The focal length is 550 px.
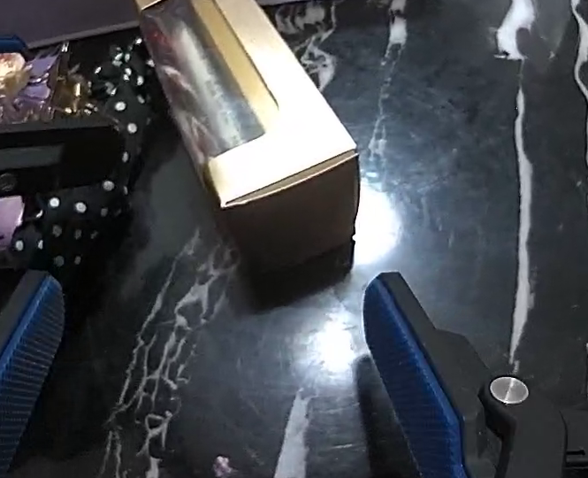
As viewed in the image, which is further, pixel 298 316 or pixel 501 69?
pixel 501 69

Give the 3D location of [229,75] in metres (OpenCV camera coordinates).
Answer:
(-0.018, -0.045, 0.145)

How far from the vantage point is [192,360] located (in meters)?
0.153

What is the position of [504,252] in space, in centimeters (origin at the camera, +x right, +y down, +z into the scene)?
(6.6, 0.6, 16.2)

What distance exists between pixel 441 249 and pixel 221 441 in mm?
85

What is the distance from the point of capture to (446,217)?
0.170 m

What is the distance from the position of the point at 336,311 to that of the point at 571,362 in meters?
0.073

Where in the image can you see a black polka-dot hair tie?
[84, 212]

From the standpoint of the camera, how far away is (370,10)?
0.217m

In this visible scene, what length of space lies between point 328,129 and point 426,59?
93 millimetres

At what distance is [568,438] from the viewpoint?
0.081m

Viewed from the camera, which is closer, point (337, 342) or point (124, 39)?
point (337, 342)

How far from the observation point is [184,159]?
18.6cm

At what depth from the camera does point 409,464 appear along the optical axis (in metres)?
0.136

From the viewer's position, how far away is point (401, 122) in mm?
188

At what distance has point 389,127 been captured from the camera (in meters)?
0.187

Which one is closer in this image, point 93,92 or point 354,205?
point 354,205
